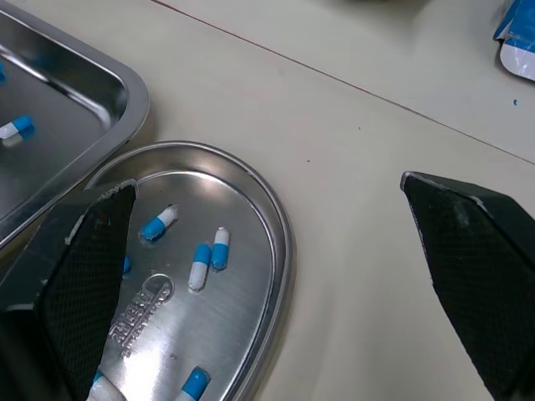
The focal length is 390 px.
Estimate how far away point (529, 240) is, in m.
0.06
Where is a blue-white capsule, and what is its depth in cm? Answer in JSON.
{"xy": [203, 251], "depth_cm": 18.9}
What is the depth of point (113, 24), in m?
0.31
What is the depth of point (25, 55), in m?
0.28
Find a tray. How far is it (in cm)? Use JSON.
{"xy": [86, 102], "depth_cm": 25.4}
